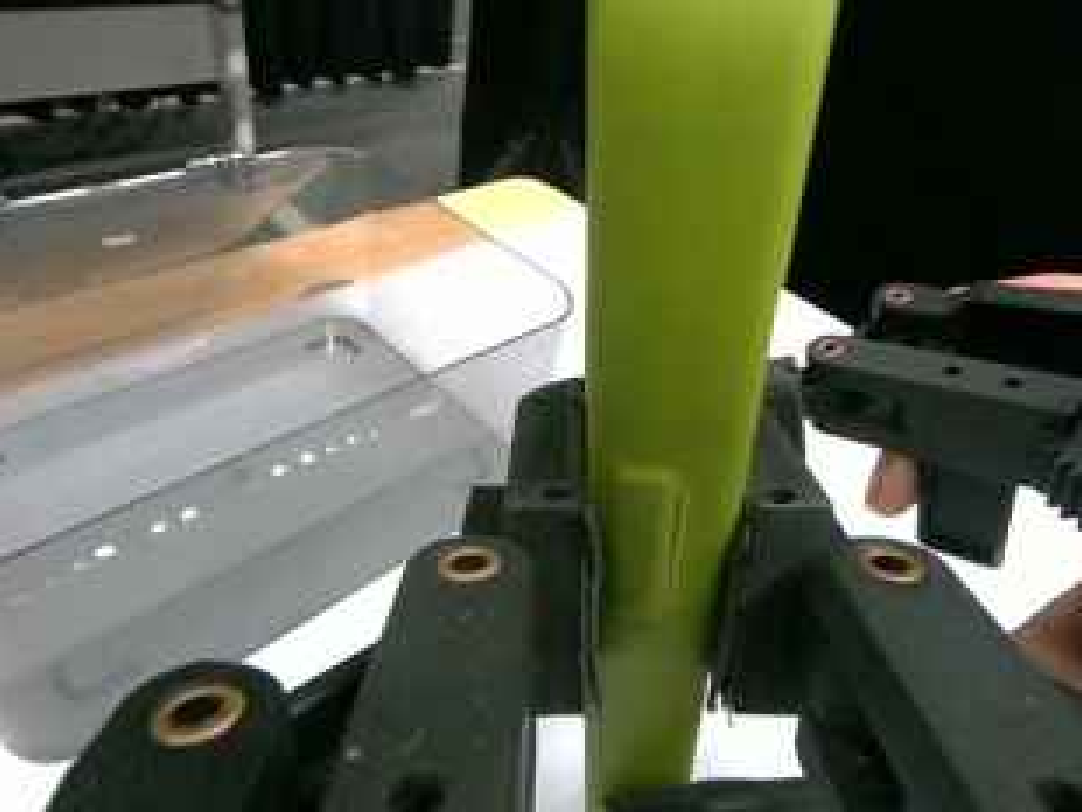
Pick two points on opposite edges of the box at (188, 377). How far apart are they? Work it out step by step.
True size ≈ 19.5 cm
Endpoints: (81, 190), (320, 606)
Size in pixels = sqrt((320 - 81)^2 + (606 - 190)^2) = 480 px
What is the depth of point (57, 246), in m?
0.31
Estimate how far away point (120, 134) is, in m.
1.84
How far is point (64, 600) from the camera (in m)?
0.20
